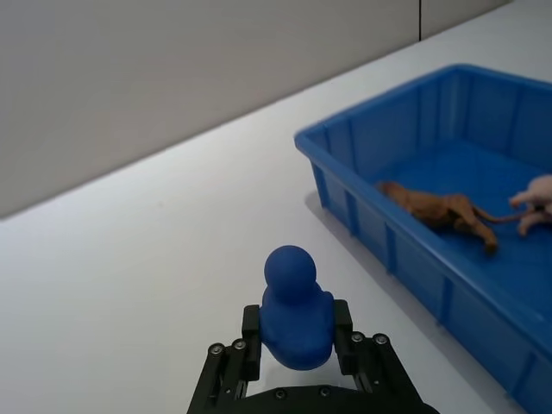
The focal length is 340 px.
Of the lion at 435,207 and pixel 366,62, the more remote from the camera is pixel 366,62.
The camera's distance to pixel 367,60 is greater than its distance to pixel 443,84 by 0.267 m.
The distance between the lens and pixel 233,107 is 0.513 m.
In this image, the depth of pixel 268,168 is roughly 0.381 m.
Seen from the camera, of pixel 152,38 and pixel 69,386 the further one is pixel 152,38.
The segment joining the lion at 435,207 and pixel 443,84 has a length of 0.135 m.
